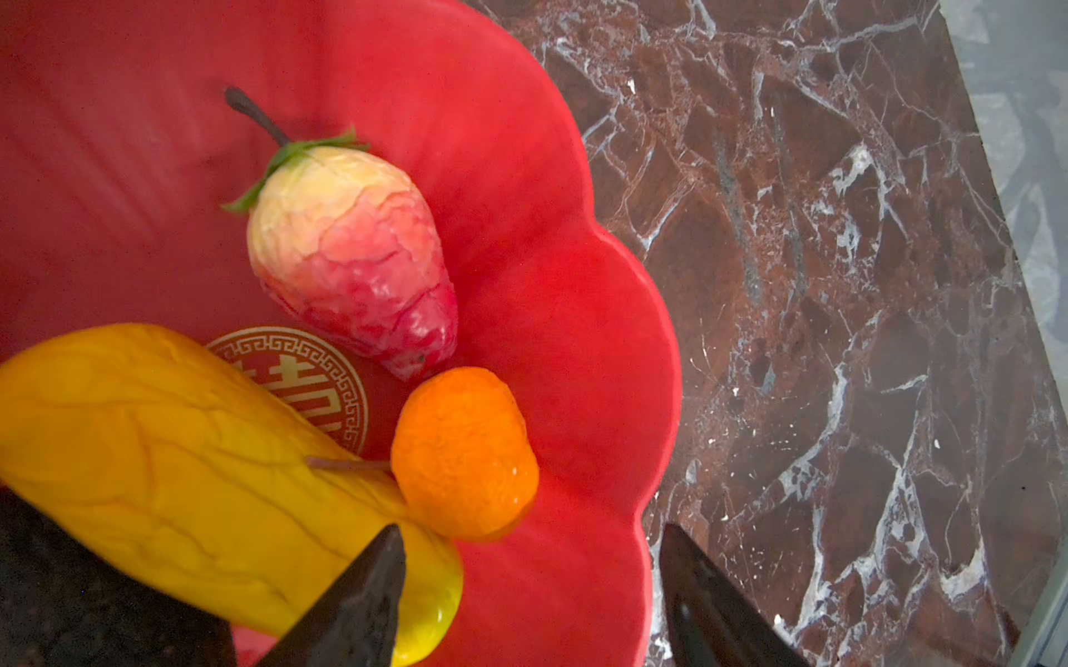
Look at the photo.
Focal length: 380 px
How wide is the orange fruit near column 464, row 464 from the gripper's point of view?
3.7 cm
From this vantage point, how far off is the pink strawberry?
9.4 cm
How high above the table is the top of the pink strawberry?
4.8 cm
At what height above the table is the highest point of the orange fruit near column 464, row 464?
5.2 cm
